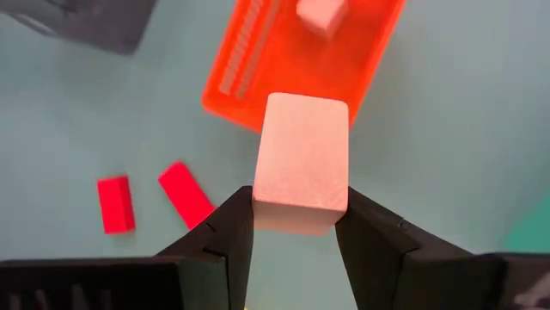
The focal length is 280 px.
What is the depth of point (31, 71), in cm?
35.0
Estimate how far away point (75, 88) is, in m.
0.33
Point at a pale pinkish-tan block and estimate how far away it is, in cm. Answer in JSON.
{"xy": [301, 180], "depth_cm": 9.0}
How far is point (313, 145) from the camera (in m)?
0.10
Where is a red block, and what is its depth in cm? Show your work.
Pixel: (186, 195)
Edge pixels: (172, 203), (199, 185)
Apparent span = sqrt((199 - 172)^2 + (203 - 185)^2) = 32 px
True span ≈ 3.3 cm
Depth = focal length * true span / apparent span = 280 * 3.3 / 32 = 28.9 cm
